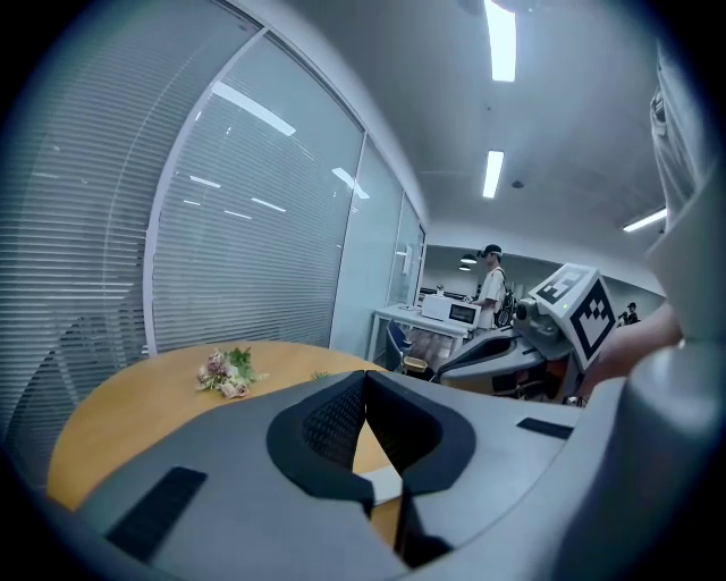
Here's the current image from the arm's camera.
**How much extra distance from the camera does the point at x=427, y=228 have compared with the point at x=357, y=355? (Unit: meters) Format: JSON**
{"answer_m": 1.95}

**Let me know the depth of the point at x=295, y=295. (Unit: meters) Format: JSON**
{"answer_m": 1.00}

**Is it the point at x=419, y=249 or the point at x=360, y=193 that's closer to the camera? Format: JSON**
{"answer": "point at x=360, y=193"}

**Are the camera and the point at x=487, y=192 separated by more than 1 m? Format: JSON**
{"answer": true}

